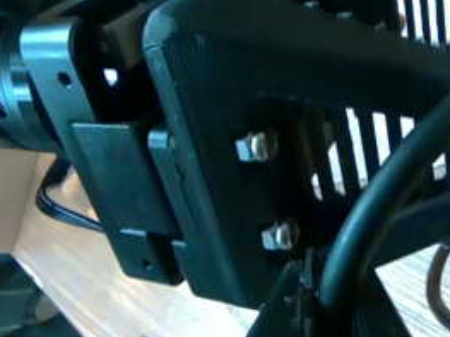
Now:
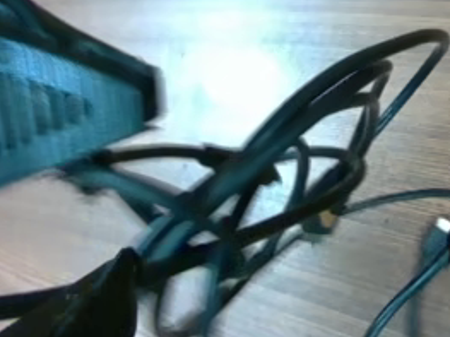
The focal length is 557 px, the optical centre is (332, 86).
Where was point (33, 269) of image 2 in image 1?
hidden
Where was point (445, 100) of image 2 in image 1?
out of view
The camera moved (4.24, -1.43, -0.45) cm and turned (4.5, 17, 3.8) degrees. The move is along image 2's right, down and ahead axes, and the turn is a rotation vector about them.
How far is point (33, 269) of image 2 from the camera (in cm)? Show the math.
In image 1: hidden, so can't triangulate
Depth by eye ≈ 51.9 cm
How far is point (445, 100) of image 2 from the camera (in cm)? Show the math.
In image 1: out of view, so can't triangulate
Depth by eye ≈ 39.3 cm
